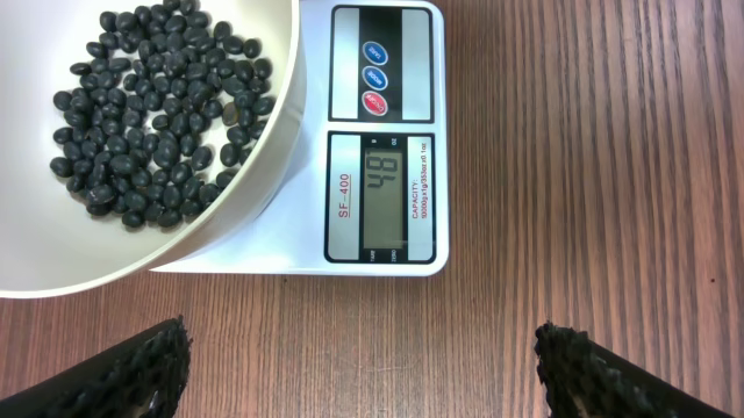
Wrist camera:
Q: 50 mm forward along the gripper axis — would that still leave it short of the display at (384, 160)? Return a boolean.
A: true
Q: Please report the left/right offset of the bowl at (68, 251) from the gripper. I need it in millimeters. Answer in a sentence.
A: To line the gripper up with the bowl at (68, 251), it needs to move 130 mm left.
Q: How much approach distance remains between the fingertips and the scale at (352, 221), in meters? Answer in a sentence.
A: Along the gripper's pointing direction, the scale at (352, 221) lies ahead of the fingertips by 0.099 m.
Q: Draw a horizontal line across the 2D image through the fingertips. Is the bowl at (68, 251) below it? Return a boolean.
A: False.
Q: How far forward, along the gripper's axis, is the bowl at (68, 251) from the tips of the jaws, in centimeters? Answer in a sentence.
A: Ignoring sideways offset, the bowl at (68, 251) is ahead of the fingertips along the tool axis by 6.4 cm.
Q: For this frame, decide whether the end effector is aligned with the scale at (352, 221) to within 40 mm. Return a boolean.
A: true
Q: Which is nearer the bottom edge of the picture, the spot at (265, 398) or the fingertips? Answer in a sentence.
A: The spot at (265, 398) is nearer the bottom of the picture than the fingertips.
